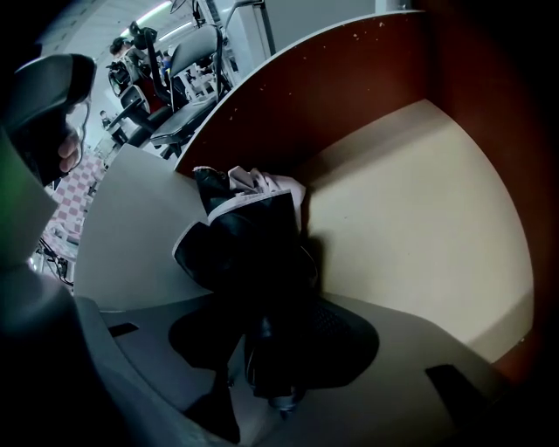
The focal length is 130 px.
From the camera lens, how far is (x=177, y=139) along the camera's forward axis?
407 millimetres

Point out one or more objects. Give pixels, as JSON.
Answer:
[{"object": "open wooden drawer", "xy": [420, 218]}, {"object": "folded black fabric umbrella", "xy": [254, 254]}]

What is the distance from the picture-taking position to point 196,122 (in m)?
0.418
